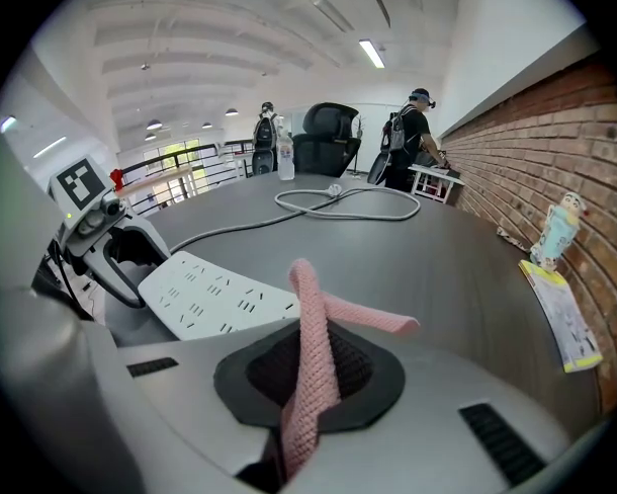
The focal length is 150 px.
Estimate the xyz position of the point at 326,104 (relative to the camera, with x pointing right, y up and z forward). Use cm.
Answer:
(7.9, 68.3, 56.2)

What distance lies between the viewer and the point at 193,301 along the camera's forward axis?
12.6 centimetres

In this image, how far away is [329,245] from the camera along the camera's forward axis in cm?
24.5

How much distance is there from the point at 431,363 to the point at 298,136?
0.856m

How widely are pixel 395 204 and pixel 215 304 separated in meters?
0.465

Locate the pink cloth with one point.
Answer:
(316, 318)

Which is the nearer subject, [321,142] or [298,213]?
[298,213]

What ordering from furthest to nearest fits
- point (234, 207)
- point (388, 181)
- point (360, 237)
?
point (388, 181) > point (234, 207) > point (360, 237)

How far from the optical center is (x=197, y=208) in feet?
1.280

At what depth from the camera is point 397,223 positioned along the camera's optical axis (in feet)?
1.007

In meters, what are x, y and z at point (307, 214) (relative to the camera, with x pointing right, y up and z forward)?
(-0.001, 0.074, 0.337)

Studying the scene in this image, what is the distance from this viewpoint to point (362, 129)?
375.9 cm

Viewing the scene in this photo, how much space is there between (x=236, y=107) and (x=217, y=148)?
308.4 cm

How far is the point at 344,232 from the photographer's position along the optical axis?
10.90 inches

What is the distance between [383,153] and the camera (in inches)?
60.66

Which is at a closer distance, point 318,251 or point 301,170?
point 318,251

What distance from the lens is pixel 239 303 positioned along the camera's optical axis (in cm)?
12.8

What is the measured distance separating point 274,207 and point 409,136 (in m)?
1.869
